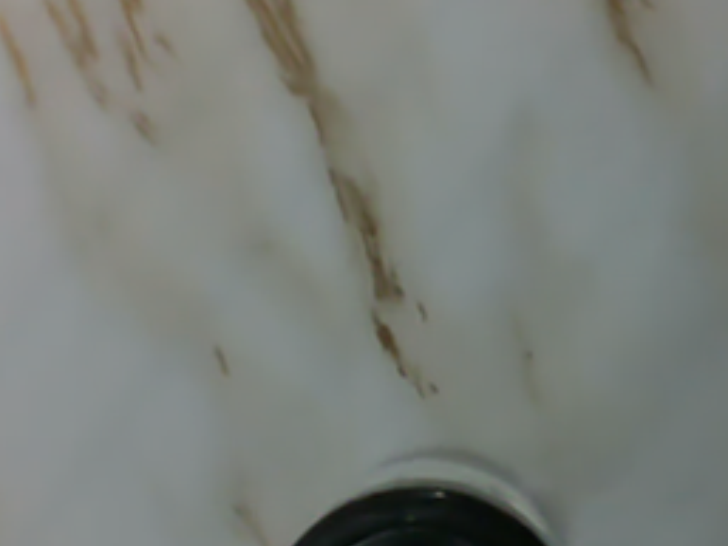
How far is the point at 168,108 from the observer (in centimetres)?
36.2

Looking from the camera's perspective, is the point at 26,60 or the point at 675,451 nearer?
the point at 675,451

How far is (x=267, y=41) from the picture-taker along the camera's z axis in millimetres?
361

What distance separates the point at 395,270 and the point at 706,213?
0.087m

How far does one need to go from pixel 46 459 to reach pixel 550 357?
0.141 metres

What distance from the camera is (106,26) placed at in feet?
1.200

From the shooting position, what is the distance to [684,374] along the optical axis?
1.123ft

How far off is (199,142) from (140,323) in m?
0.053

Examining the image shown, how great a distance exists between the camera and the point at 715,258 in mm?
344

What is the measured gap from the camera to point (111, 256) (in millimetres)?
360

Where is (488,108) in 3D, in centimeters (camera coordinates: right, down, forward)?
(3.5, -4.6, 35.4)

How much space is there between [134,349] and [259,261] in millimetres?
42

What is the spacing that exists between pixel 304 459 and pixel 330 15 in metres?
0.124

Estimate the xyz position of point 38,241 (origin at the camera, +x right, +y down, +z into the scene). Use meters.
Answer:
(-0.090, -0.009, 0.362)

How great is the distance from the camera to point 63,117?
365 millimetres

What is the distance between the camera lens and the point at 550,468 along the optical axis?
344 mm

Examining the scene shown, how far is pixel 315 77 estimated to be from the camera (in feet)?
1.178

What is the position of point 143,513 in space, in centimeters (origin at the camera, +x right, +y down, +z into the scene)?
(-6.0, 6.6, 35.3)

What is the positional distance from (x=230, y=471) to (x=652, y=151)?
14.6cm
